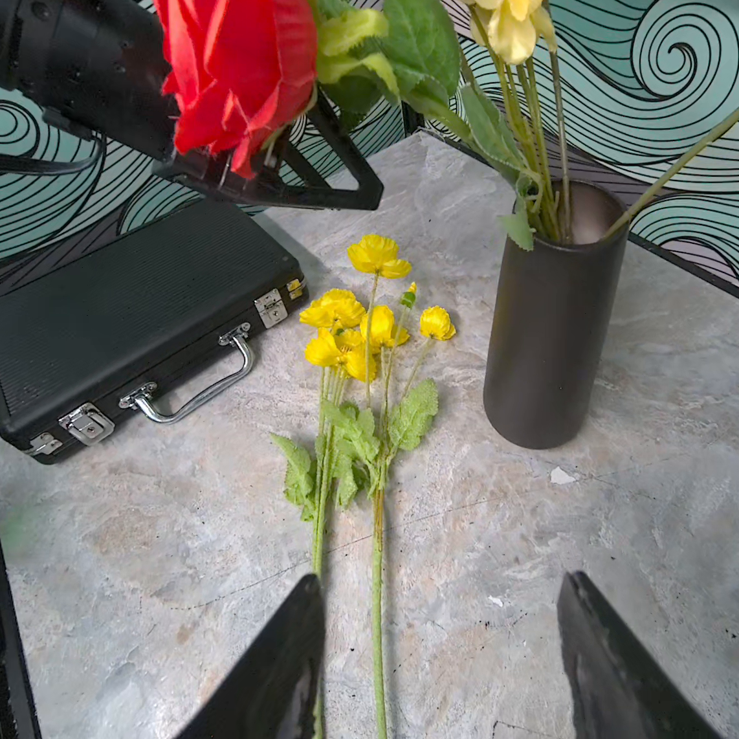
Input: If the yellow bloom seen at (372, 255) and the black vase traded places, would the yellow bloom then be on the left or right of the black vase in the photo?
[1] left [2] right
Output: [2]
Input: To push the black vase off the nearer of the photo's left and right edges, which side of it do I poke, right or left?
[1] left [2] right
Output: [1]
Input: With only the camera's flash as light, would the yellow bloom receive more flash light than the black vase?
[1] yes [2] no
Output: [2]
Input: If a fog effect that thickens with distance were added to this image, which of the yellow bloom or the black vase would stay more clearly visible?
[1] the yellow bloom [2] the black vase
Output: [2]
